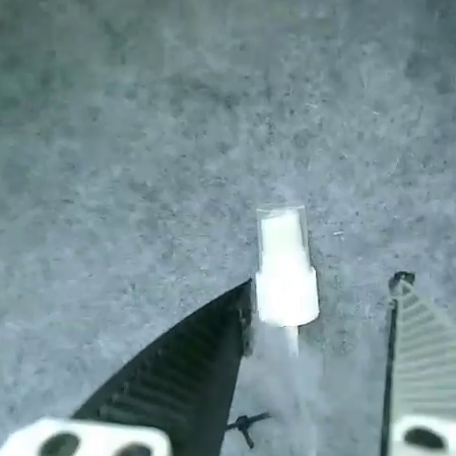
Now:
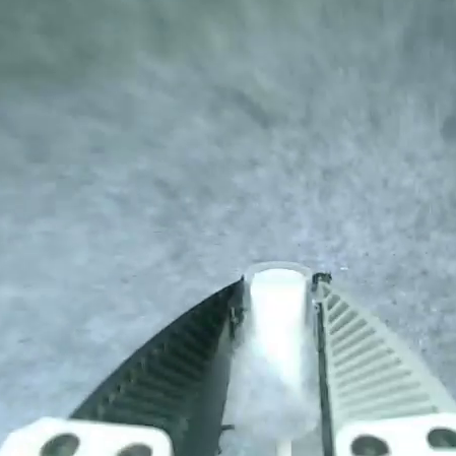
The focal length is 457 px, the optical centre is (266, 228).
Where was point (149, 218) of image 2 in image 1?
[134, 224]
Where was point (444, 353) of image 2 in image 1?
out of view
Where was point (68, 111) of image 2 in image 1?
[34, 134]
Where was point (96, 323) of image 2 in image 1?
[106, 340]
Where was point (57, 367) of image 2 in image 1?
[77, 392]
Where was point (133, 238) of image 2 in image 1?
[123, 247]
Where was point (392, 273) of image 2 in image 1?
[388, 229]
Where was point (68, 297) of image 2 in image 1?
[73, 319]
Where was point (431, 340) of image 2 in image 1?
[443, 289]
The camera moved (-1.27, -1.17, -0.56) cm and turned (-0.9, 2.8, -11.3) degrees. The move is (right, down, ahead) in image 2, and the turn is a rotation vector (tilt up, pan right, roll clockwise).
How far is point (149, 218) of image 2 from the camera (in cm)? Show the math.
In image 1: (134, 224)
Lens distortion: small
Corrected for the turn = (134, 224) rotated by (0.9, -2.8, 11.3) degrees = (114, 188)
Shift in x = 114 - 149 = -35 px
Pixels from centre = 114 - 266 = -152 px
Depth = (focal length * move right - pixels from centre * move ahead) / shift = (457 * (-1.27) - (-152) * (-0.56)) / (-35) = (-580.39 - 85.12) / (-35) = -665.51 / (-35) = 19.0 cm
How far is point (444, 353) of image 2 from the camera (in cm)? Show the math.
In image 1: out of view, so can't triangulate
Estimated depth ~ 18.0 cm
